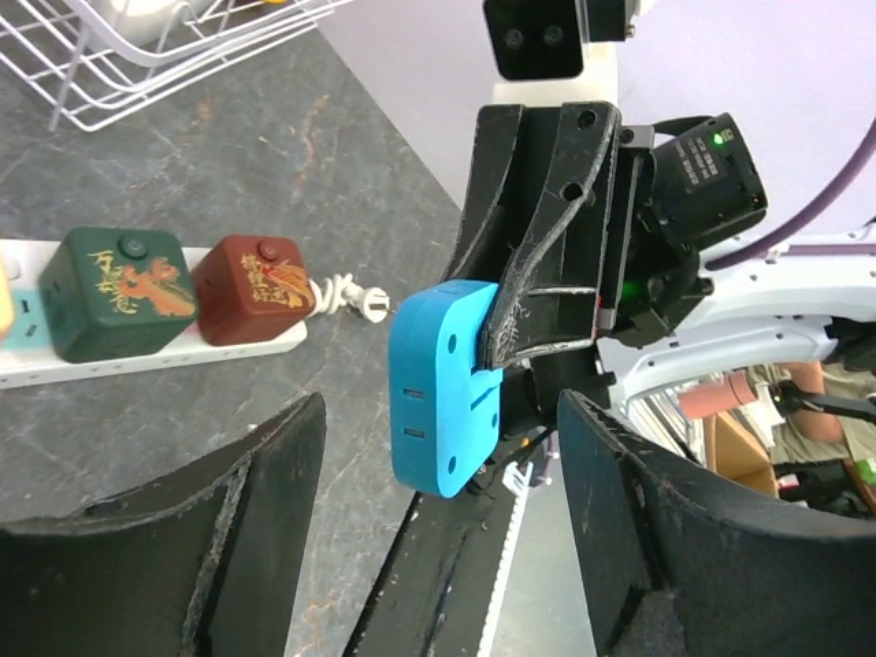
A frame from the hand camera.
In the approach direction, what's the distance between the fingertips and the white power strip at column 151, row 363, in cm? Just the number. 11.8
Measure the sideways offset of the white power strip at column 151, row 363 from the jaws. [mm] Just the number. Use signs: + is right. -184
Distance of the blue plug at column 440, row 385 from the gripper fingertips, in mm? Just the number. 4
